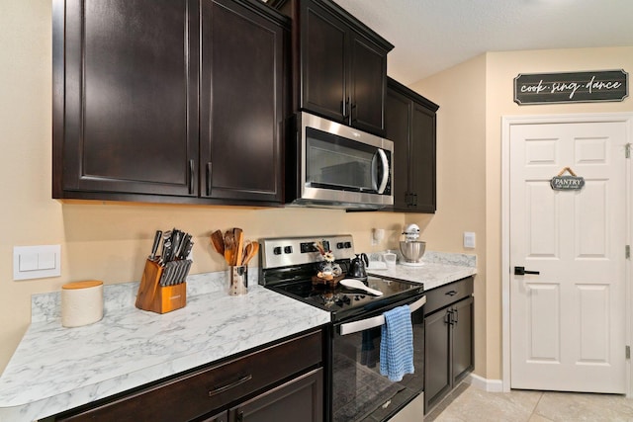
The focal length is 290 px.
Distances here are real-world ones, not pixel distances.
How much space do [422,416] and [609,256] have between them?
6.17 ft

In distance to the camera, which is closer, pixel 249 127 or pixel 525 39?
pixel 249 127

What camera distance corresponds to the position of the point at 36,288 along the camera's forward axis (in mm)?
1120

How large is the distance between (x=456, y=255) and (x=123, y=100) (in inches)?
100

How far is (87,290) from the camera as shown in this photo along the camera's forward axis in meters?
1.08

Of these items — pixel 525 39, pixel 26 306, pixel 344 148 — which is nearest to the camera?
pixel 26 306

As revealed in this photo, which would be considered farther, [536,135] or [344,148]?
[536,135]

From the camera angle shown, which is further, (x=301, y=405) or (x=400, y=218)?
(x=400, y=218)

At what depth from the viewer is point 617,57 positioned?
7.32ft

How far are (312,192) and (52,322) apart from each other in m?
1.19

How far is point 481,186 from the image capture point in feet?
7.87

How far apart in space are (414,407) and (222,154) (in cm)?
180

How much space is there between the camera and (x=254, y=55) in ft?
4.62

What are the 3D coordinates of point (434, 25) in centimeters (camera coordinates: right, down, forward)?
(84, -132, 203)

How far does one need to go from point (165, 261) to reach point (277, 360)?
63 cm

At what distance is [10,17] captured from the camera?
1080 mm

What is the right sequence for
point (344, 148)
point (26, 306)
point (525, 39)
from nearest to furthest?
point (26, 306) < point (344, 148) < point (525, 39)

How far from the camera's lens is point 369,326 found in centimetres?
139

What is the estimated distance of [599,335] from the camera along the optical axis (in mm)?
2209

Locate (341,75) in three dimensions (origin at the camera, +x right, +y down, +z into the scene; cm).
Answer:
(15, -80, 170)

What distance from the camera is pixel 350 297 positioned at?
1502 mm

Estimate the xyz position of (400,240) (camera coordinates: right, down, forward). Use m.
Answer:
(0.81, 0.29, 2.79)

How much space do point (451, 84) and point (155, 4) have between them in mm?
2398
